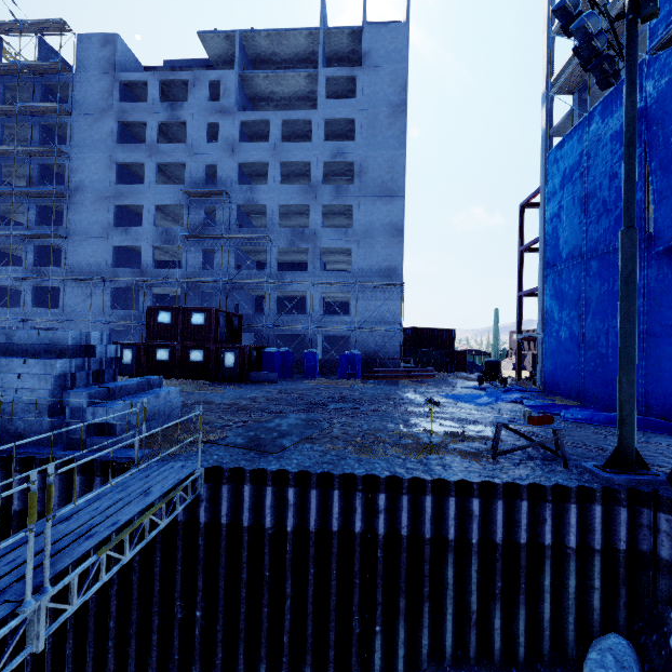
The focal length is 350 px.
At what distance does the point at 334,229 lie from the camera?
3183 centimetres

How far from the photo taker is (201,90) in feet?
108

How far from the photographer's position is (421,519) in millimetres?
7517

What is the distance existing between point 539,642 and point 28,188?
4559cm

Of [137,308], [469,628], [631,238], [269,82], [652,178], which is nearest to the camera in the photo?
[469,628]

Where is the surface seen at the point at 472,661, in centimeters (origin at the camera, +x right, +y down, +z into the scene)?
(290, 692, 732)

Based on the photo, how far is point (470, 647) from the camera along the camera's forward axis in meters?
7.33

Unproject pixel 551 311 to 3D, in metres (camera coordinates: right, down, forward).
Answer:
(13.74, -1.54, 22.17)

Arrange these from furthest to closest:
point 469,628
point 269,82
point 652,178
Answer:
1. point 269,82
2. point 652,178
3. point 469,628

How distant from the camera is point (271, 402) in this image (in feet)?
56.7

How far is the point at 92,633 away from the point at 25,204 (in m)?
40.9

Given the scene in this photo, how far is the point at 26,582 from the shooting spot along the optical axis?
3.62 m

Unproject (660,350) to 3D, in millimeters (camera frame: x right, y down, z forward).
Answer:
(13203, 603, 14158)

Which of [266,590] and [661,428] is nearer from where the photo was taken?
[266,590]

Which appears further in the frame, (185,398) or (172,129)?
(172,129)

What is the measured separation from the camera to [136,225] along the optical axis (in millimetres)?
37185

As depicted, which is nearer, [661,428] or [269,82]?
[661,428]

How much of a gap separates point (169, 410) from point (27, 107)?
39.6 m

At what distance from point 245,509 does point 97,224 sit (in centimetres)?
3610

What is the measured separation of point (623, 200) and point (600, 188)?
502 inches

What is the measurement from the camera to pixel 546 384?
2253cm

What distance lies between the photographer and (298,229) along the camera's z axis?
32030 millimetres

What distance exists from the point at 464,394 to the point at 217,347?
16.5 m
